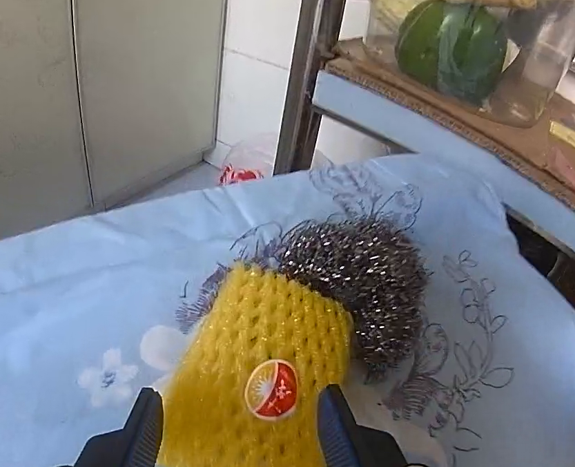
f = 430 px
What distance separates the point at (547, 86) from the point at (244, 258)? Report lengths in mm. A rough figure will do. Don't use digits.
three hundred fifty-four millimetres
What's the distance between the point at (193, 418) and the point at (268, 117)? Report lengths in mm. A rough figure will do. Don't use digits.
eight hundred ninety-eight millimetres
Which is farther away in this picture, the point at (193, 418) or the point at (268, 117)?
the point at (268, 117)
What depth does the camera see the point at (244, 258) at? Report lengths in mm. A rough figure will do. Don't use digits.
one hundred eighty-five millimetres
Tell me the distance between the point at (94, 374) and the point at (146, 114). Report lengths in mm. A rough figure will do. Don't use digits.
seven hundred eighty-seven millimetres
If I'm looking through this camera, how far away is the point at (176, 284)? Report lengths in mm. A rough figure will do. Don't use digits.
one hundred seventy-four millimetres
